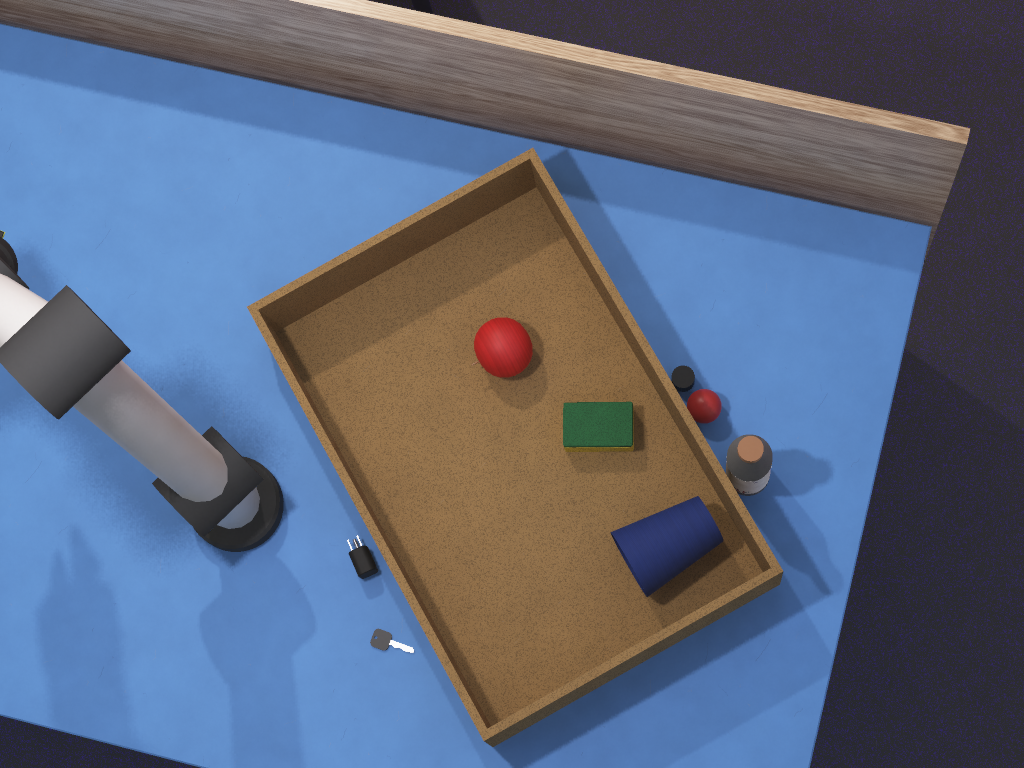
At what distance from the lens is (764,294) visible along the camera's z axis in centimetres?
286.0

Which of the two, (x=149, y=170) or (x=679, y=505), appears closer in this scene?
(x=679, y=505)

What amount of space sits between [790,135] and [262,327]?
67.9 centimetres

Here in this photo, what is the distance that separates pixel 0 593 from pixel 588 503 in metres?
0.742

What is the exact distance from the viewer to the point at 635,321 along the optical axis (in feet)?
8.997

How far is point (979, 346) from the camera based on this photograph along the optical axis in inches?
143.54

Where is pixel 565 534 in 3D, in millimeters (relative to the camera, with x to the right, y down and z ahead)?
(66, 185, 2812)

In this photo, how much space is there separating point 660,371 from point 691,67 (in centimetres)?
118.0

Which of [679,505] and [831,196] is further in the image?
[831,196]

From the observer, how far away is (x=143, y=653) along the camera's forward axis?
2825 millimetres

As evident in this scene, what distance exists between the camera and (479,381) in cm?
286.2

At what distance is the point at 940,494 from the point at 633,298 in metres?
0.938

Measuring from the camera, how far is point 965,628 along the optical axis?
3552 millimetres

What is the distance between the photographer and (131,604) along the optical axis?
9.316 feet

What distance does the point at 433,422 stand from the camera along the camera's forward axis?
9.368 ft

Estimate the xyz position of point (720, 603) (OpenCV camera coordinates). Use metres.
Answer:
(0.242, 0.255, 2.662)
